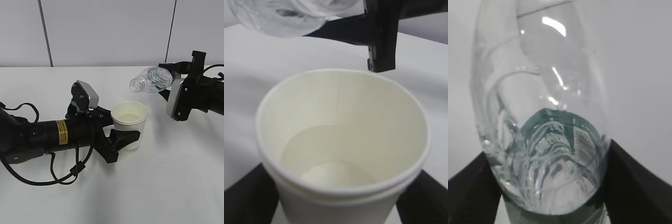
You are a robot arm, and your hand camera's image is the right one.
### Compute the depth of point column 468, row 156 in camera coordinates. Answer in a sentence.
I'd estimate 25.3 centimetres.

### Find the distance between point column 487, row 187 and the camera. Tell me briefly.
Close to 8.9 centimetres.

### What's the spatial distance between point column 640, row 183 and point column 487, row 187? Tell me briefly.
approx 5.6 centimetres

